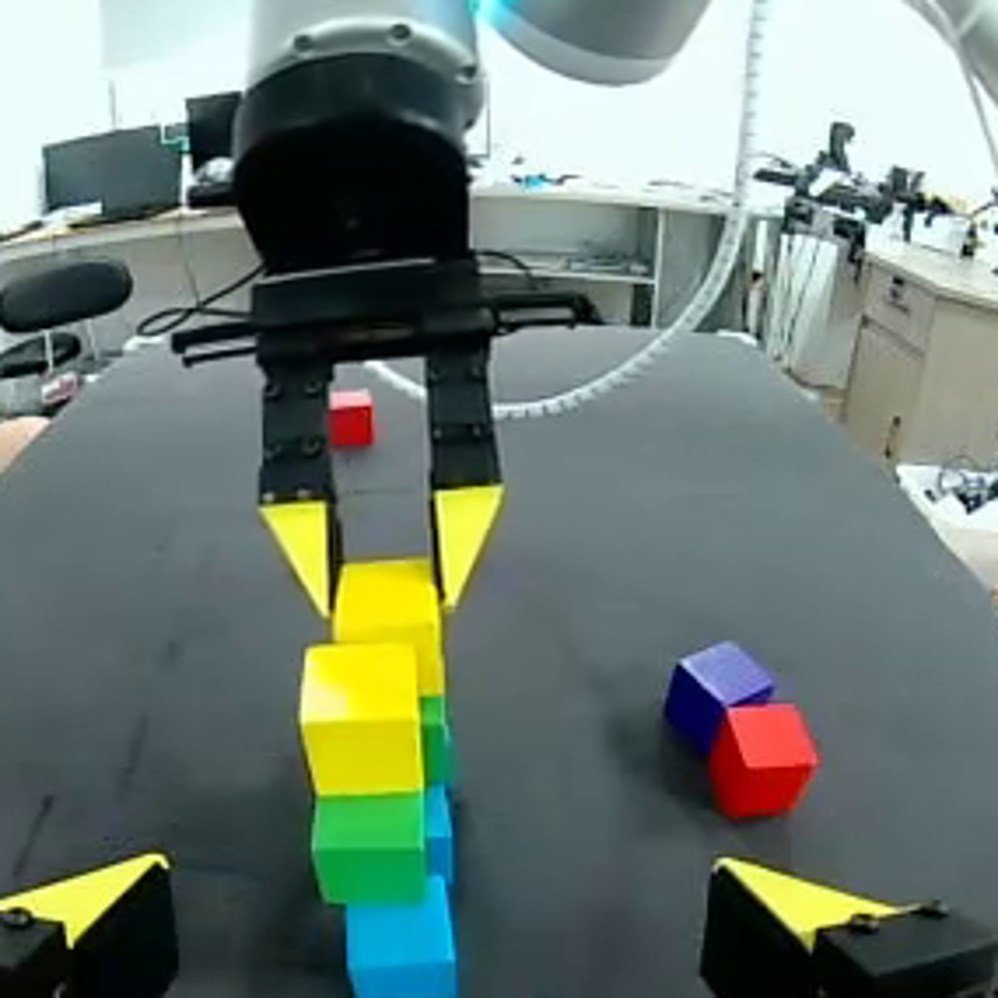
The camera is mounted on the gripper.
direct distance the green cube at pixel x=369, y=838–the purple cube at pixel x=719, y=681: 16 cm.
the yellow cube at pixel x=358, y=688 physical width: 3 cm.
